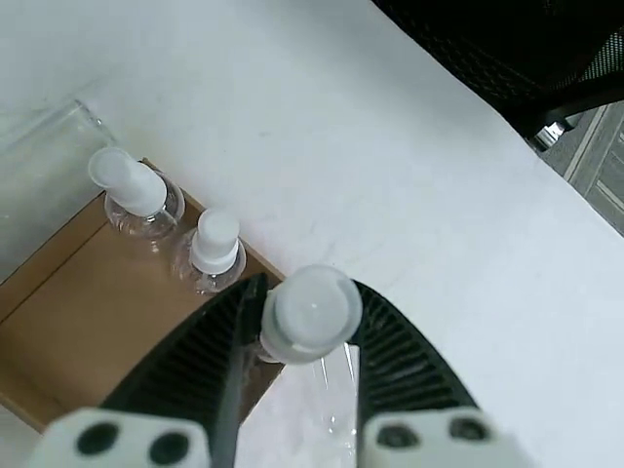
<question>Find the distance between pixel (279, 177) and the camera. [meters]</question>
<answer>0.364 meters</answer>
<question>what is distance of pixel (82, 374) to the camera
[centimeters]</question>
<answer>29.2 centimeters</answer>
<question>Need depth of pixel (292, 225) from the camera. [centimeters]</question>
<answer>35.8 centimeters</answer>
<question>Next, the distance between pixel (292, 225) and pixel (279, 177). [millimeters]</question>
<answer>42 millimeters</answer>
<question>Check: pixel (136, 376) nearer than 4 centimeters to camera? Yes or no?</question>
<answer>No</answer>
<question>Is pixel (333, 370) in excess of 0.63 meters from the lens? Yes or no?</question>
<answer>No</answer>
